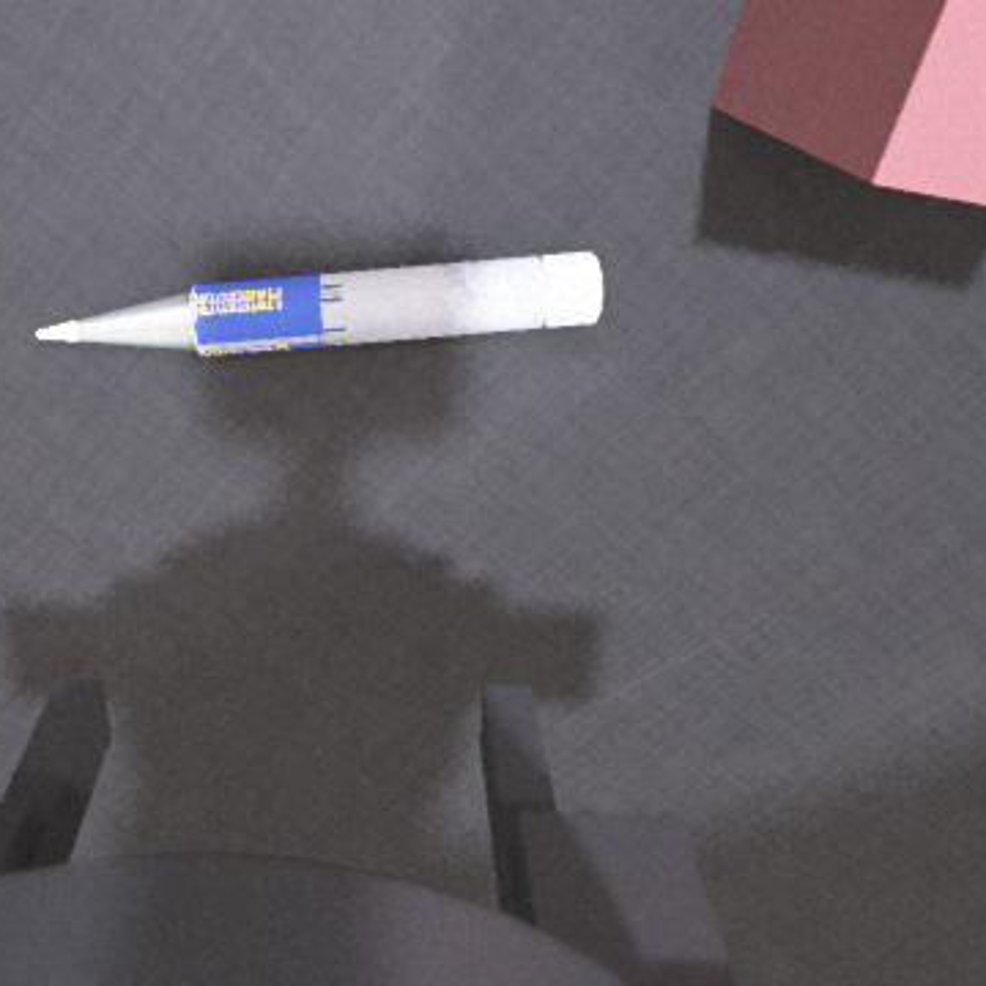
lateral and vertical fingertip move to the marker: Right: 0.01 m, up: 0.03 m.
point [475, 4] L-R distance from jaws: Right: 0.03 m.
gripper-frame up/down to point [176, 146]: Up: 0.05 m.
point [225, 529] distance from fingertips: 0.10 m.
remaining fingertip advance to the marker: 0.08 m.
